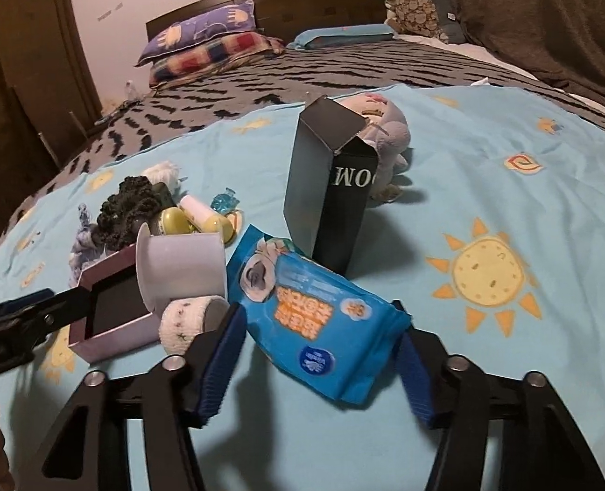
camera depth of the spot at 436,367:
2.9 inches
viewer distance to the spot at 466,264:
5.2 inches
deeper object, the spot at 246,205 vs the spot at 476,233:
the spot at 246,205
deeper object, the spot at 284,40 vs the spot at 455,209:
the spot at 284,40
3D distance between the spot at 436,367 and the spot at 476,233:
4.0 inches
